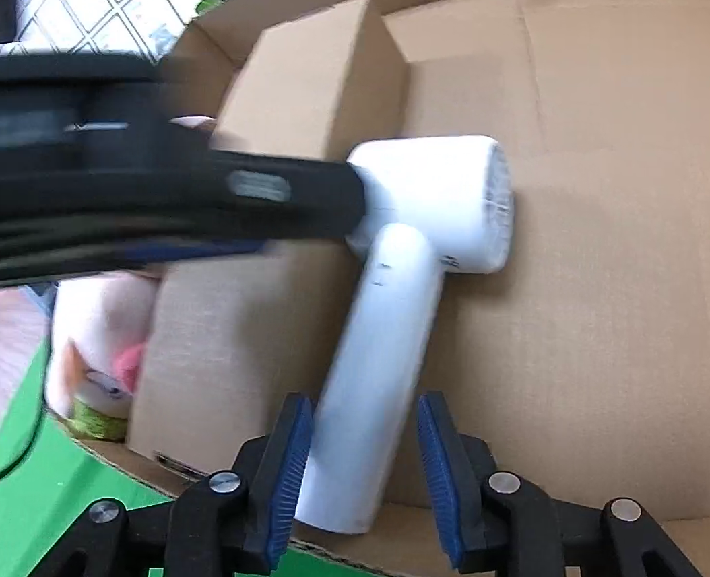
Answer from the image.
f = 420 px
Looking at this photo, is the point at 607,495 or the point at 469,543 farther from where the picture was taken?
The point at 607,495.
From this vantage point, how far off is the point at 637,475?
10.5 cm.
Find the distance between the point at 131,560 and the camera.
5.5 cm.
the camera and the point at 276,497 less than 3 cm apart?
No.
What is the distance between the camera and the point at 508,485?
7.0 cm.
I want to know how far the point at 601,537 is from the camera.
5.6 cm.
